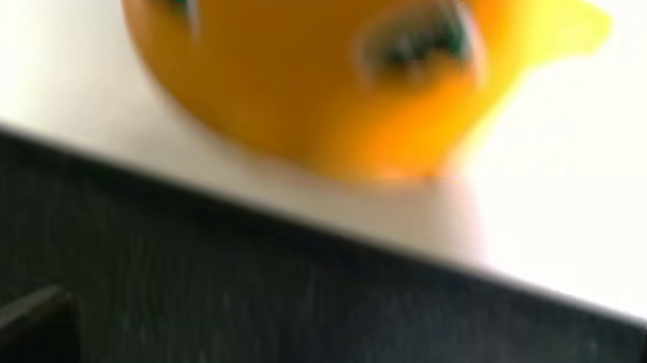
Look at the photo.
The picture puts point (560,131) at a depth of 178 mm.
In the comparison between point (384,240) and point (349,322), the closer to the camera is point (384,240).
The distance from the camera to point (377,256) is 266 mm.
When point (51,258) and point (42,338) are compared by distance to the camera, the closer is point (42,338).
In camera coordinates, point (142,142) has a depth of 185 mm.
In the real scene, point (384,240) and point (560,131) are separated by 64 mm, point to point.
